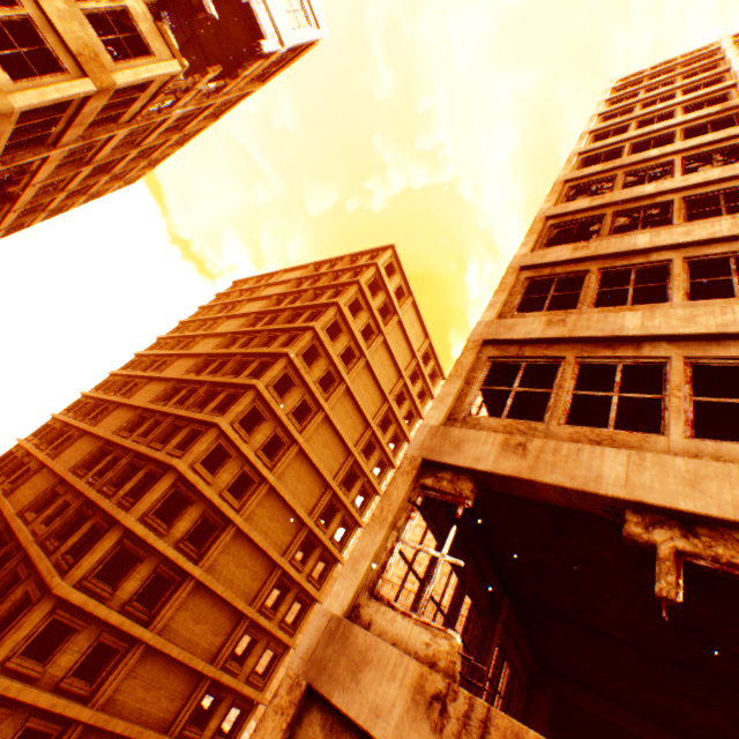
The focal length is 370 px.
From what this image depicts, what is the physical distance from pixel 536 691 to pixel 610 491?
10.2 metres

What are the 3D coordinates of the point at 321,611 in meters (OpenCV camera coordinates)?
(-0.58, 2.91, 4.44)

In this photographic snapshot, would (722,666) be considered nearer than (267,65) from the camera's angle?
Yes

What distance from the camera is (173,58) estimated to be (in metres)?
12.8

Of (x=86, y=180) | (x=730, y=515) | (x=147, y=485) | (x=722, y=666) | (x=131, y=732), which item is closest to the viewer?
(x=730, y=515)

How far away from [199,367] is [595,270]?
91.4ft

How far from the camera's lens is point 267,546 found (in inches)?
890

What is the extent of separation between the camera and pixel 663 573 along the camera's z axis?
3.54 meters

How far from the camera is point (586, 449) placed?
468cm

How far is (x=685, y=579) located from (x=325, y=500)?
23796 mm

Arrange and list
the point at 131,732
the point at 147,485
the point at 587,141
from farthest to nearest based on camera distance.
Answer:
the point at 147,485
the point at 131,732
the point at 587,141

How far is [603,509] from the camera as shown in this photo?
432 centimetres

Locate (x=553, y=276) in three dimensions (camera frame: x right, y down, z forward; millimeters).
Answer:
(4233, -2136, 8492)

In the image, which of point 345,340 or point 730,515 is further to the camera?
point 345,340

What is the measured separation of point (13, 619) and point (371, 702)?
984 inches

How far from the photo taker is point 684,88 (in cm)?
1583

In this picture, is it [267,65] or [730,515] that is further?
[267,65]

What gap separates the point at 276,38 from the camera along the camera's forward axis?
52.7 feet

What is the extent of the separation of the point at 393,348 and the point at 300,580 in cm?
1899

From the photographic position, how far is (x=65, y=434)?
96.4 ft

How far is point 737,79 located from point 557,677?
2096 centimetres

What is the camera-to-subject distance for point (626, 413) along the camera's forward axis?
7207 mm

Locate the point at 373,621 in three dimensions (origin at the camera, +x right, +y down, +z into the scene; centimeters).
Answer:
(5, 289, 423)
